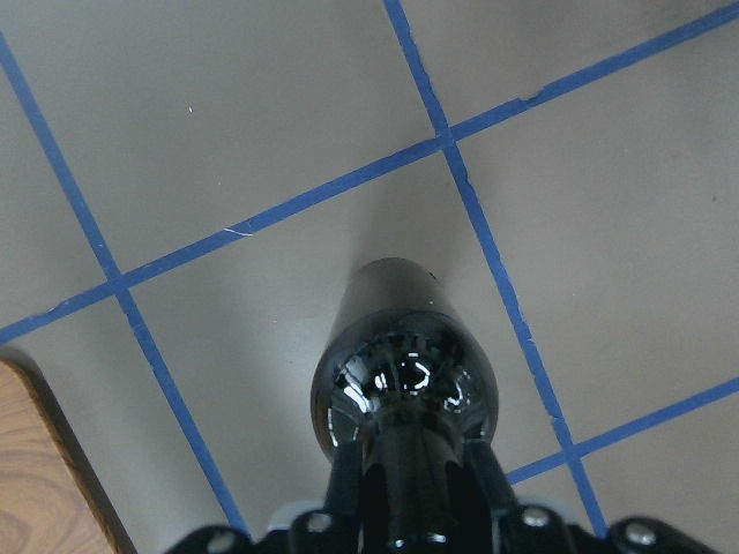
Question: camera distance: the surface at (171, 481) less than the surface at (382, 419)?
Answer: no

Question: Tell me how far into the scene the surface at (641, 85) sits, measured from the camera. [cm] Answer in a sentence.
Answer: The camera is separated from the surface at (641, 85) by 35 centimeters.

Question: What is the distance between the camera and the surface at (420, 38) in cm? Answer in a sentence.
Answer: By my estimate, the surface at (420, 38) is 35 centimeters from the camera.

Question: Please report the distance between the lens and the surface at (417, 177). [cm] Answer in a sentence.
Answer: The depth of the surface at (417, 177) is 36 centimeters.

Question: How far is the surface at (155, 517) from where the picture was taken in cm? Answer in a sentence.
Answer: The depth at the surface at (155, 517) is 39 centimeters.

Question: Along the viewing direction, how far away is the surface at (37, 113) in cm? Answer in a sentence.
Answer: The distance between the lens and the surface at (37, 113) is 35 centimeters.

